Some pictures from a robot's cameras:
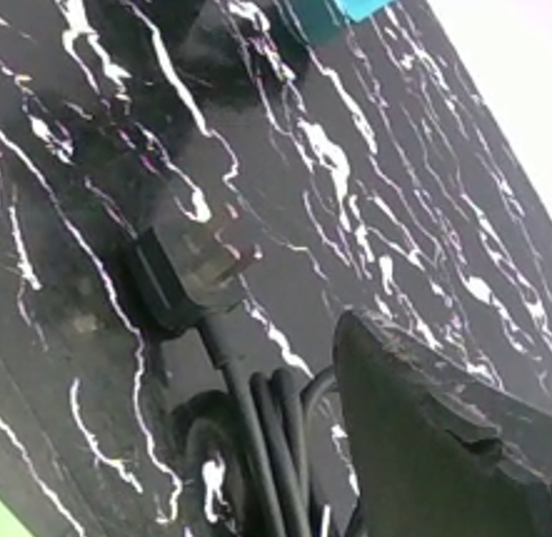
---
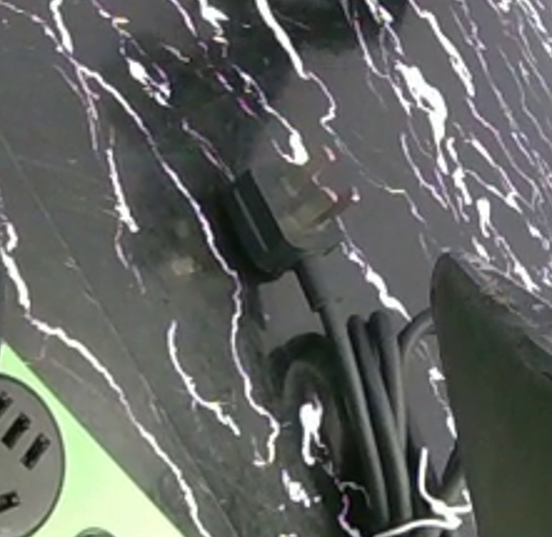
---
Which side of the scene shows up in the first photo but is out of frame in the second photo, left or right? right
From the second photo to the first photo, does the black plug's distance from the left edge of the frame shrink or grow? shrink
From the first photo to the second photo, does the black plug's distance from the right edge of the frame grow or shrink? shrink
